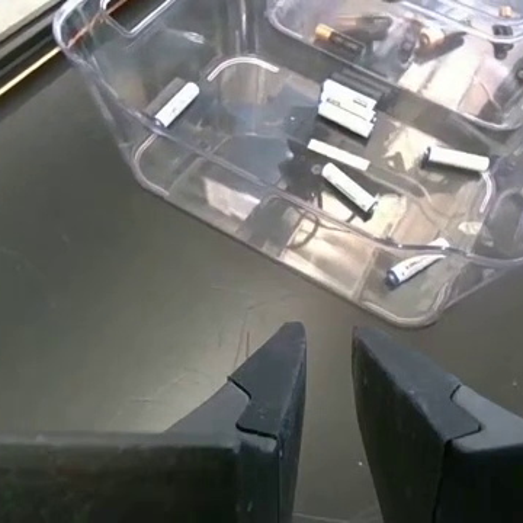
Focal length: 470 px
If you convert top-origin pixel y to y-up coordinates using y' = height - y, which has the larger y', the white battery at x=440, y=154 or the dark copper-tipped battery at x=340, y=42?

The dark copper-tipped battery

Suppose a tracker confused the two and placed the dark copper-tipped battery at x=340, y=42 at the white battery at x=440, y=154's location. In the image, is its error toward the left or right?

Right

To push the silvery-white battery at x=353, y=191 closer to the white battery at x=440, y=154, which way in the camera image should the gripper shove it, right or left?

Right

